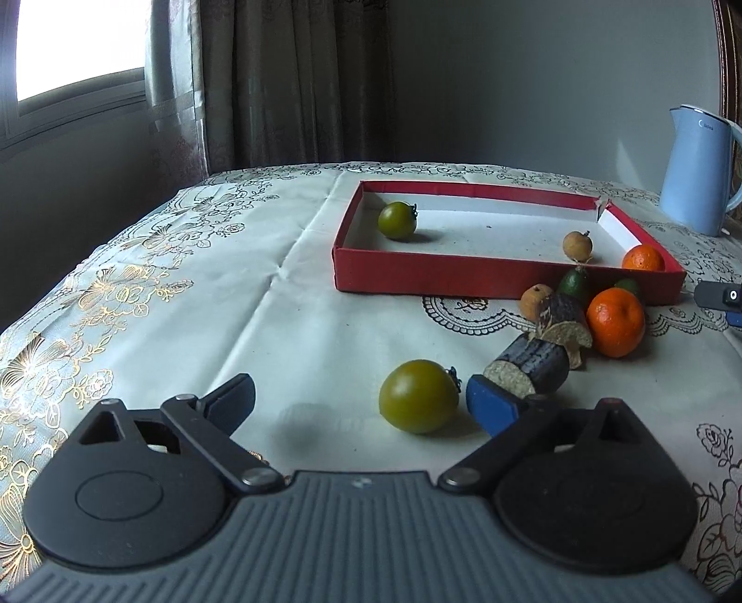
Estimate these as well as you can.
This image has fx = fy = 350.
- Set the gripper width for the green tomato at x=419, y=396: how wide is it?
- 3 centimeters
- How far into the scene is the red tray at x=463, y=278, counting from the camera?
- 23 centimeters
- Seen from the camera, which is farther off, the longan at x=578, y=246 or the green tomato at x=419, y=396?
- the longan
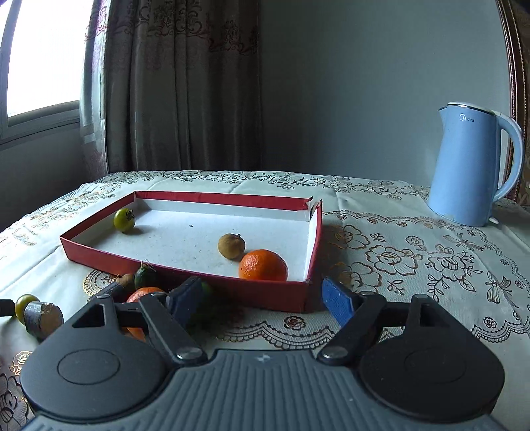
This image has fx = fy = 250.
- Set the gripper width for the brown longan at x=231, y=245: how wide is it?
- 3 centimeters
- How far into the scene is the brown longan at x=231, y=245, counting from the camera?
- 27 centimeters
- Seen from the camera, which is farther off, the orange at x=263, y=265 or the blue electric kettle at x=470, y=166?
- the blue electric kettle
